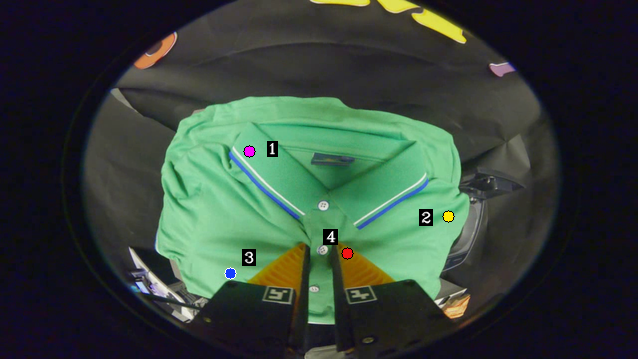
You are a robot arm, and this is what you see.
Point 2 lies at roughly 148 millimeters from the camera.
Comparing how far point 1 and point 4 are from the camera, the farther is point 1.
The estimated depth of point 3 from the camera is 144 millimeters.
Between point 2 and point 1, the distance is 244 millimeters.
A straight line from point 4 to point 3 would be 143 millimeters long.
